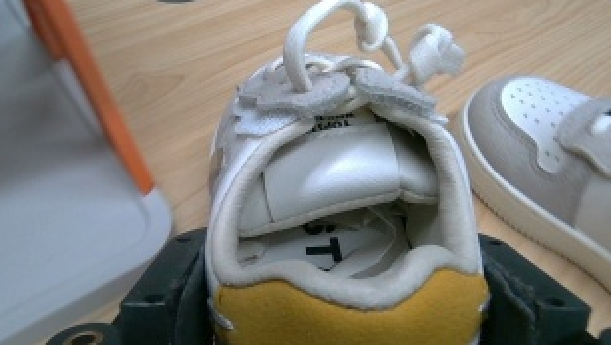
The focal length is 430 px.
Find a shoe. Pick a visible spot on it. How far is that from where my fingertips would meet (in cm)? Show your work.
Where the fingertips would meet: at (327, 264), depth: about 11.4 cm
Shoe: at (347, 288), depth: about 6.8 cm
Forward = object depth - fingertip depth = 6.8 - 11.4 = -4.6 cm
Right of the fingertips: about -0.1 cm
Down from the fingertips: about 0.1 cm
Distance = sqrt(forward^2 + right^2 + down^2) = sqrt((-4.6)^2 + (-0.1)^2 + 0.1^2) = 4.6 cm
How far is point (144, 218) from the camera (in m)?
0.181
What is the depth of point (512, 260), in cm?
8.3
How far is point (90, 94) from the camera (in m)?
0.165
